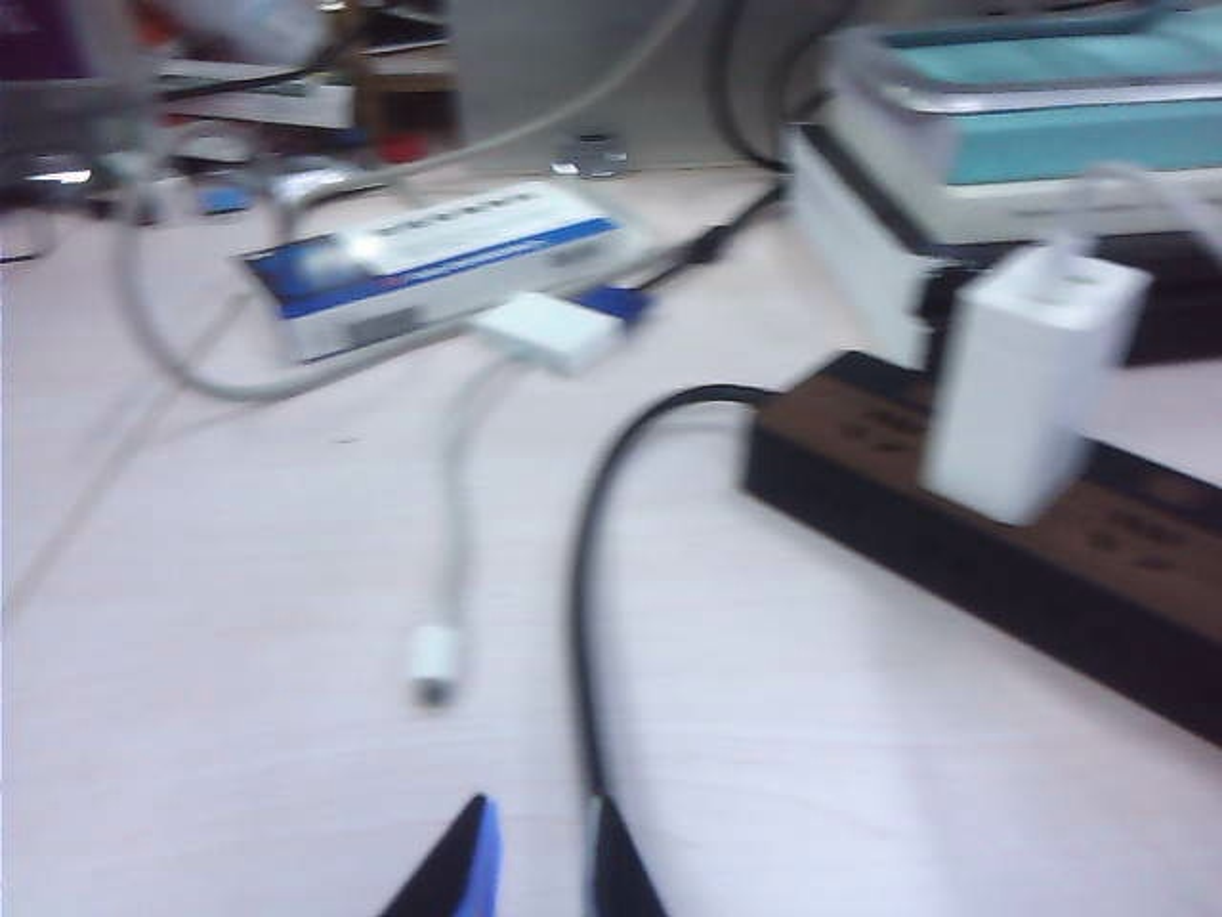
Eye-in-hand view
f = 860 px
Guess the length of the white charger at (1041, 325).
About 8.1 cm

